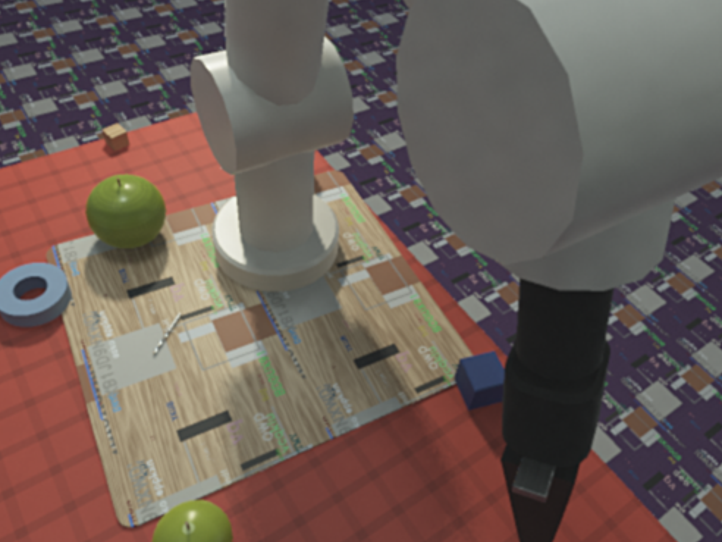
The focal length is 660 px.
the cube @ x=480, y=379 depth:
0.62 metres
measured distance the spot at pixel x=24, y=81 to the spot at pixel x=540, y=291:
2.29 metres
nearer item, the spot at pixel x=2, y=348 vs the spot at pixel x=540, y=291:
the spot at pixel x=540, y=291
lens-to-spot at pixel x=24, y=81 distance:
2.17 metres
